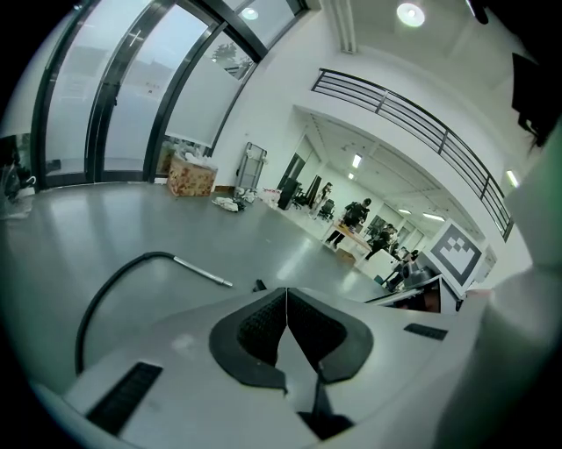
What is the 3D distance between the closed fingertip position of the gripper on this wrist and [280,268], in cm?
143.4

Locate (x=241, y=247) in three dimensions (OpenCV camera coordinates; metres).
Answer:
(-0.487, 0.265, 1.476)

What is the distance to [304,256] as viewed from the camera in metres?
2.001

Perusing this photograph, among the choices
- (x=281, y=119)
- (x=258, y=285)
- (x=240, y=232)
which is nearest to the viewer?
(x=258, y=285)

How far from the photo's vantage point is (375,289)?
2.104 metres

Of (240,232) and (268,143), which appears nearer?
(240,232)

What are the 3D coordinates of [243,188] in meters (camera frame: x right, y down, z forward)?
(-0.867, -0.785, 2.780)

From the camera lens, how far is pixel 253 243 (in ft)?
5.481

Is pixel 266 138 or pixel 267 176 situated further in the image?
pixel 267 176

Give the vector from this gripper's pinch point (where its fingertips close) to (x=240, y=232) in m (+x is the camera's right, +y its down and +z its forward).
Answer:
(-0.589, 0.055, 1.623)

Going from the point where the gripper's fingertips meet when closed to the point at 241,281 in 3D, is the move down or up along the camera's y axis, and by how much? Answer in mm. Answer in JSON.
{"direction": "down", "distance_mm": 436}

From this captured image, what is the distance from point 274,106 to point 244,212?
82.72 inches

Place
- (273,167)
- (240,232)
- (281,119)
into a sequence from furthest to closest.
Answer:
(273,167) > (281,119) > (240,232)

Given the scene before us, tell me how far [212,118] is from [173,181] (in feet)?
3.721

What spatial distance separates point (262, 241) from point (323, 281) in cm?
98.1

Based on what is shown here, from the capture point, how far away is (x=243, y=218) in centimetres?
210.9

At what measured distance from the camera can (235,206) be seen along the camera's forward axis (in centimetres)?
209.0

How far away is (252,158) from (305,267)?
7.456ft

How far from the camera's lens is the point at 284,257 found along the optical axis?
1724 mm

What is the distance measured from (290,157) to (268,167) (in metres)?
0.991

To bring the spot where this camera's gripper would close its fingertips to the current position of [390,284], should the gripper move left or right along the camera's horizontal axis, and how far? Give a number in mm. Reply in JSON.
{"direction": "right", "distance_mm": 2516}

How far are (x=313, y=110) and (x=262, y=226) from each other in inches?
102.64

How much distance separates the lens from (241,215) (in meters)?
2.199

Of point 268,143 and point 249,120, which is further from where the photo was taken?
point 268,143

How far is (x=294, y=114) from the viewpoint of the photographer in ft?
8.288

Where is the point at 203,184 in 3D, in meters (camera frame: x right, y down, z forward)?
(-1.238, -0.624, 1.827)

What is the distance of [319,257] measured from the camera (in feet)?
7.343
